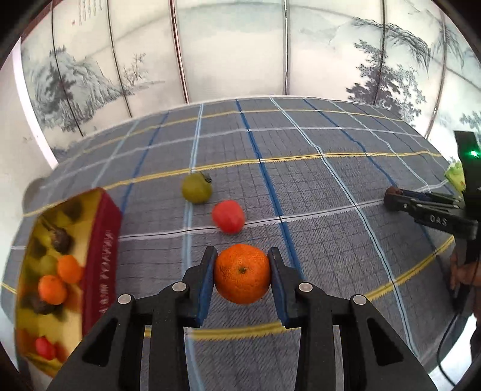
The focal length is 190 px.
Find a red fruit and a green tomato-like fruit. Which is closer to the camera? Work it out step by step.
Red fruit: pixel (228, 216), depth ~ 17.8 cm
Green tomato-like fruit: pixel (196, 188), depth ~ 20.5 cm
Compare the depths: 17.8 < 20.5
Closer to the camera: red fruit
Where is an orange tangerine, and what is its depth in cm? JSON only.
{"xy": [242, 273], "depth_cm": 9.7}
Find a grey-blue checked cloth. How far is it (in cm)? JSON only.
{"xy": [316, 195], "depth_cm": 22.0}
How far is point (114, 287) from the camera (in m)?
0.15
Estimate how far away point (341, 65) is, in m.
0.60
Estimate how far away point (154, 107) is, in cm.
87.6
